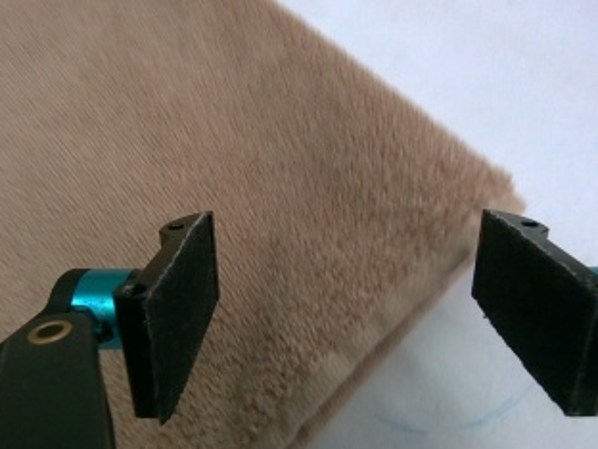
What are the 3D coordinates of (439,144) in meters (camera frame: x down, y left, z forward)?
(-0.022, -0.039, 0.115)

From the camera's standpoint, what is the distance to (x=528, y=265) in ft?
0.261

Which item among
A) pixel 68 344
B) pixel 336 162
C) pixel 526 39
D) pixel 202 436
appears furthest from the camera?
pixel 526 39

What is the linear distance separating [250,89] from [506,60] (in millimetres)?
101

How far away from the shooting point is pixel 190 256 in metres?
0.085

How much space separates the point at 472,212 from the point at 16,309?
121mm

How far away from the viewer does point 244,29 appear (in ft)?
0.539

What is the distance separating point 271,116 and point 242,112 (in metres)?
0.011

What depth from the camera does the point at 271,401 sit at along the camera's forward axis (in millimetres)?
92

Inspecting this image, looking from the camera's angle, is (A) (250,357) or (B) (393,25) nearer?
(A) (250,357)

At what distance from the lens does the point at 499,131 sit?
0.148m

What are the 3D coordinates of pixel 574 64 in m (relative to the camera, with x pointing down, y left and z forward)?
(-0.062, -0.107, 0.159)

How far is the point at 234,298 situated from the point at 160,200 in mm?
43

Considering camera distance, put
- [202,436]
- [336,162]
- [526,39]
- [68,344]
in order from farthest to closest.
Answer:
[526,39]
[336,162]
[202,436]
[68,344]

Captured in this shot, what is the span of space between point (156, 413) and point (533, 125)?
0.493 ft

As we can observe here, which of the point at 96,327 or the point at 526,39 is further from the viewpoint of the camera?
the point at 526,39

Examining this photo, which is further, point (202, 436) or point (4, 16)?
point (4, 16)

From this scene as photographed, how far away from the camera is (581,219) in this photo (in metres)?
0.134

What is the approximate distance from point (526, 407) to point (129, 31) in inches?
7.56

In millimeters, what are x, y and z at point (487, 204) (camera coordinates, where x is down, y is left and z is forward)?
(-5, -50, 109)

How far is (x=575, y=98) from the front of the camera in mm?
153

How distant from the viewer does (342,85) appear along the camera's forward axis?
137 mm

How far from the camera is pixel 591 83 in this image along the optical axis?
0.510 ft
